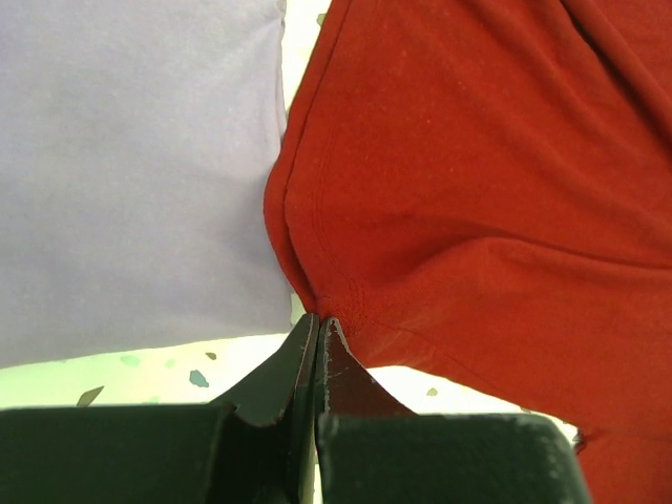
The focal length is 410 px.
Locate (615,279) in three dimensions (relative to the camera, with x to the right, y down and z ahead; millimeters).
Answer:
(250, 22, 371)

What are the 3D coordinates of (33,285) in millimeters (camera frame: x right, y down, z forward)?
(-165, 16, 215)

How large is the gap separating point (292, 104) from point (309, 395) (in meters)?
0.232

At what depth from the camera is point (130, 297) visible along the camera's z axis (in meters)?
0.231

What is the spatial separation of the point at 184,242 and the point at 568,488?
0.783ft

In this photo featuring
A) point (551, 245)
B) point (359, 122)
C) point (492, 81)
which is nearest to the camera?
point (359, 122)

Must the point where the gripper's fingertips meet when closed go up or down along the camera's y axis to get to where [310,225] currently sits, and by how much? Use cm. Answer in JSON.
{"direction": "up", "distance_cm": 4.5}

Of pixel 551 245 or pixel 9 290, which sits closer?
pixel 9 290

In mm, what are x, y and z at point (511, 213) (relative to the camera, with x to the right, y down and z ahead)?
(140, -35, 337)

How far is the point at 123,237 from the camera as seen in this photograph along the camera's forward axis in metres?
0.230

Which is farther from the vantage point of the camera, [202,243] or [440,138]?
[440,138]

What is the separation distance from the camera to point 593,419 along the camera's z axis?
1.262 feet

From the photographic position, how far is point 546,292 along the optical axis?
355 millimetres

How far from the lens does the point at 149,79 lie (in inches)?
9.04

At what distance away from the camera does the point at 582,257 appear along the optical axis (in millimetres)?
359

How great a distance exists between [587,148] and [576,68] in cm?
6.6

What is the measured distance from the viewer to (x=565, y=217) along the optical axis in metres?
0.351

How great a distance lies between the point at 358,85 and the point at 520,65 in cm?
13.7

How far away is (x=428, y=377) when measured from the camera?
0.325 m

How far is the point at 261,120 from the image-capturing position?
24.9 cm

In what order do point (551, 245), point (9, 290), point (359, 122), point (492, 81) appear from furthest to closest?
point (551, 245) → point (492, 81) → point (359, 122) → point (9, 290)

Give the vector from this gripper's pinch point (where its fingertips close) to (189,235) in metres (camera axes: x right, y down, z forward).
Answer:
(-0.082, -0.036, 0.093)

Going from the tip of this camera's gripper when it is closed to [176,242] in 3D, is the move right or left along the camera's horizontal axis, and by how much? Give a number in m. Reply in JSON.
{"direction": "left", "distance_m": 0.089}

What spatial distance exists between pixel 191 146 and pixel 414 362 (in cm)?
22.0

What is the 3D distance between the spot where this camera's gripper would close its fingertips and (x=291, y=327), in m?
0.129

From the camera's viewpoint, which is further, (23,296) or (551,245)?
(551,245)

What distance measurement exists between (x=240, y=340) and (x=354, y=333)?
0.078m
